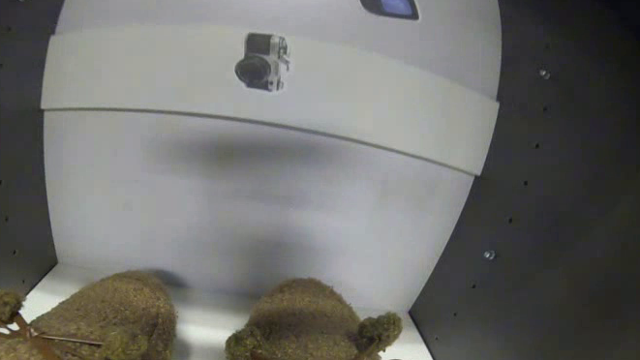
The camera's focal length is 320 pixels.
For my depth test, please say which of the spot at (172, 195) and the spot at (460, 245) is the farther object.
the spot at (460, 245)
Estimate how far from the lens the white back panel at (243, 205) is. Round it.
about 21 centimetres
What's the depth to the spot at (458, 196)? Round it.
about 24 centimetres
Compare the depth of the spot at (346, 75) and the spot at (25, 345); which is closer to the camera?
the spot at (25, 345)
